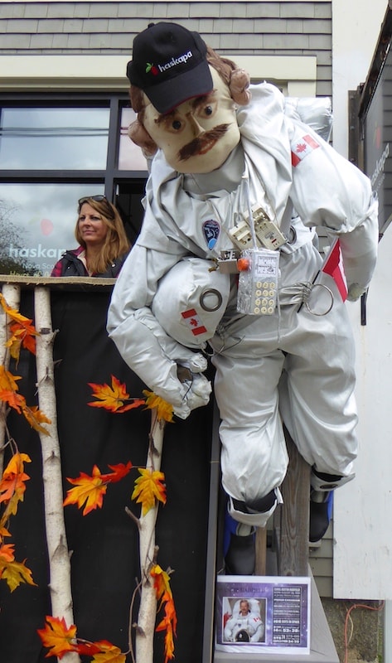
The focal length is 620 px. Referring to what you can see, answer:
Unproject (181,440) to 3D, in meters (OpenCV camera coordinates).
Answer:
(-0.06, 0.45, 2.56)

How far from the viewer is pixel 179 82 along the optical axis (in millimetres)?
2008

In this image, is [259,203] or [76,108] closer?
[259,203]

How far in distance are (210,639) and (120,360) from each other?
1120 millimetres

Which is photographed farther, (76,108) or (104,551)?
(76,108)

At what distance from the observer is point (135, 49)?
6.65ft

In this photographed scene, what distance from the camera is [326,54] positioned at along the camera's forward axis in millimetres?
4199

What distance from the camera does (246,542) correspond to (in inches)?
98.7

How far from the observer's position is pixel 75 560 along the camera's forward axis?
2494 millimetres

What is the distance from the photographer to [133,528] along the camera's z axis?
251cm

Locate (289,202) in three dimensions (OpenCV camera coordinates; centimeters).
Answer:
(34, -47, 227)

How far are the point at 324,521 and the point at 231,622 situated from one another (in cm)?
65

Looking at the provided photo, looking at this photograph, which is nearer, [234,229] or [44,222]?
[234,229]

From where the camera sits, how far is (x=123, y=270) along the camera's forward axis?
2338 millimetres

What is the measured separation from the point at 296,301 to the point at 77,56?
9.84ft

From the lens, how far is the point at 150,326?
223cm

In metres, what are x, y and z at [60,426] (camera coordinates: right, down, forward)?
(-0.57, 0.40, 2.61)

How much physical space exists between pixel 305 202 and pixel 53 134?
2987 mm

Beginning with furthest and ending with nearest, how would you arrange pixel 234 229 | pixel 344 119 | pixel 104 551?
pixel 344 119 > pixel 104 551 > pixel 234 229

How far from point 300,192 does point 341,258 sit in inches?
13.1

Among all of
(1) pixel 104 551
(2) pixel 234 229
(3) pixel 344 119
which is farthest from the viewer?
(3) pixel 344 119

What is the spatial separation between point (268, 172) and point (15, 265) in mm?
2702

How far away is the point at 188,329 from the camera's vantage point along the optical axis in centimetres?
221
